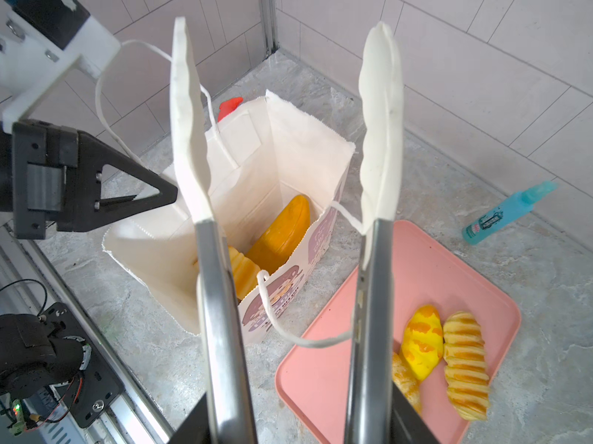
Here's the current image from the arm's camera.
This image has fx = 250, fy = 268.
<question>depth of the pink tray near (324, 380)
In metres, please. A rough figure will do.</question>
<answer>Around 0.39 metres.</answer>
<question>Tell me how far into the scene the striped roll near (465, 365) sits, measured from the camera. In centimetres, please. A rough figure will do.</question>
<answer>35 centimetres, roughly.</answer>
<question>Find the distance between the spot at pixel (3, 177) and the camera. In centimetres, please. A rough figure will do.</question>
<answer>That's 16 centimetres.</answer>
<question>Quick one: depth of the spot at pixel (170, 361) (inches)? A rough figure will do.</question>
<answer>I'd say 16 inches.</answer>
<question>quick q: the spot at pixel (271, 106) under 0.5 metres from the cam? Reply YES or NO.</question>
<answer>YES.</answer>
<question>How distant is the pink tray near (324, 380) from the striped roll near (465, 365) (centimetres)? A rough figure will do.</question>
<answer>Best guess: 21 centimetres.</answer>
